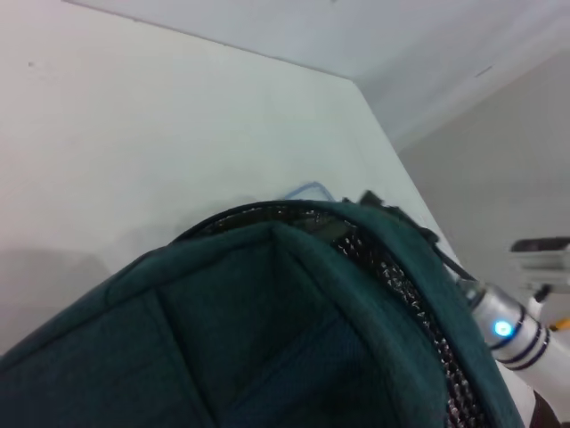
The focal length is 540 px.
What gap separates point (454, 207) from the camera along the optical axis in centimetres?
147.8

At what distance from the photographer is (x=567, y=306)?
1380mm

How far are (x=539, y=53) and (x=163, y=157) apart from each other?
1.083m

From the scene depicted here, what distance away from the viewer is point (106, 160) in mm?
383

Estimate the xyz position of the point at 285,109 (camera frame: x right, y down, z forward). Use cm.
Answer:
(0.7, -12.7, 64.5)

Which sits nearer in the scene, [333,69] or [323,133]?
[323,133]

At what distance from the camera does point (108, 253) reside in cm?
34.5

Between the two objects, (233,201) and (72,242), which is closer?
(72,242)

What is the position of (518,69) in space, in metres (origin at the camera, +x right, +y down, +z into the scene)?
(0.558, -0.341, 1.279)

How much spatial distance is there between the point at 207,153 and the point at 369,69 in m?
0.474

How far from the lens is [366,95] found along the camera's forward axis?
0.985 metres

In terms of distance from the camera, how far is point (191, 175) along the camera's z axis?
0.449m

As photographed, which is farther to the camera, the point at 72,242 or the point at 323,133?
the point at 323,133

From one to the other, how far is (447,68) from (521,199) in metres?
0.525

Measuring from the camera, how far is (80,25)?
1.413 feet

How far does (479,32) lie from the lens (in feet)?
3.028

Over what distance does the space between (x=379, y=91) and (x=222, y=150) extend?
0.568 m

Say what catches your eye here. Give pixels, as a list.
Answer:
- blue light [508, 331]
